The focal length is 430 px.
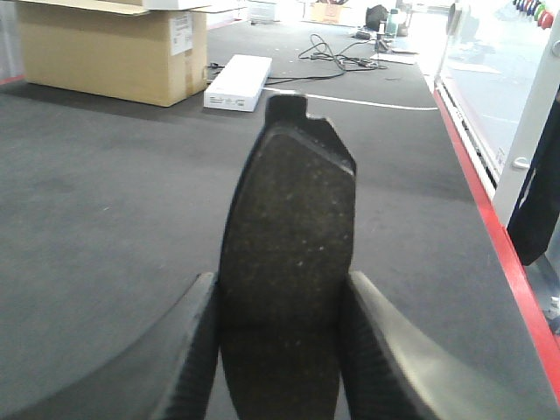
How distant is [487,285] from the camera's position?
59.2 centimetres

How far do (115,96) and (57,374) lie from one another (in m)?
0.94

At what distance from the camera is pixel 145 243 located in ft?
2.02

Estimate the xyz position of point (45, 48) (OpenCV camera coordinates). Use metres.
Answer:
(-0.643, -0.407, 1.198)

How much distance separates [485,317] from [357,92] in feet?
3.65

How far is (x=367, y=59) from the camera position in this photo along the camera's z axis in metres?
2.08

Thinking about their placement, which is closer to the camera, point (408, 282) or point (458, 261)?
point (408, 282)

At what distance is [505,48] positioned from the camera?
0.98 metres

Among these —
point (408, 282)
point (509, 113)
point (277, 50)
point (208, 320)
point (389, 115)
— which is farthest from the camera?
point (277, 50)

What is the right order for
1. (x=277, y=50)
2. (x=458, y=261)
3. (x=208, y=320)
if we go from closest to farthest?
(x=208, y=320) → (x=458, y=261) → (x=277, y=50)

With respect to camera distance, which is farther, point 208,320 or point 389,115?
point 389,115

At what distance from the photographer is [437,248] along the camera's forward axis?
66.5 cm

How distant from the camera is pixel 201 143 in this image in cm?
96.8

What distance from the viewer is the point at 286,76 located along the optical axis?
1.66 meters

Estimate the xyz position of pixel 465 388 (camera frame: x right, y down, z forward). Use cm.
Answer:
(3.0, 3.1, 7.0)

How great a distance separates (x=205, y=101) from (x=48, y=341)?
2.829 feet

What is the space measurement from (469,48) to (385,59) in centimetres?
81.6

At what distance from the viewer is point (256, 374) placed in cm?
11.8

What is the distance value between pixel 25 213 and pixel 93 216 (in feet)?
0.32

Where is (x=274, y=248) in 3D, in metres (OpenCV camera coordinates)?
(-0.001, 0.014, 0.116)

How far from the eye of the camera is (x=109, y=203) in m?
0.71

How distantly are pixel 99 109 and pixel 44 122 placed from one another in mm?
145

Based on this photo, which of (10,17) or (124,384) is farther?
(10,17)
